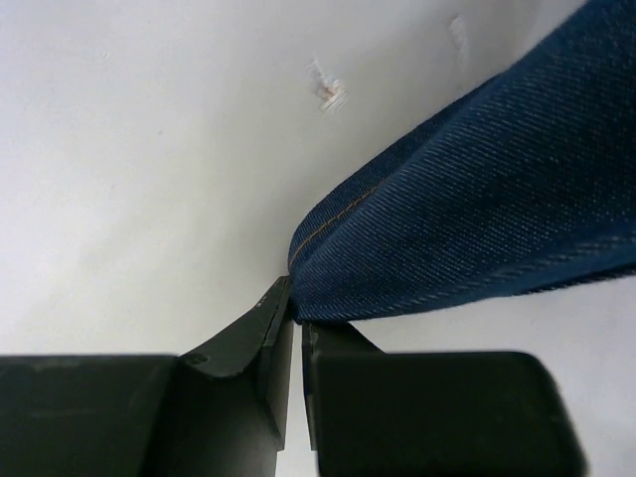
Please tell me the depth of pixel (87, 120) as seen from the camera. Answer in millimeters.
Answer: 131 mm
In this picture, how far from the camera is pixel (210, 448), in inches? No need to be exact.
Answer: 2 in
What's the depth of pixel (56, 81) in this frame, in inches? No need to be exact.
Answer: 5 in
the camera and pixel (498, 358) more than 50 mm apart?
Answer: no
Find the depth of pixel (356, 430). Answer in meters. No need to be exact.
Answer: 0.03 m
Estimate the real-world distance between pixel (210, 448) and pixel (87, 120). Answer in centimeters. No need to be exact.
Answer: 13 cm
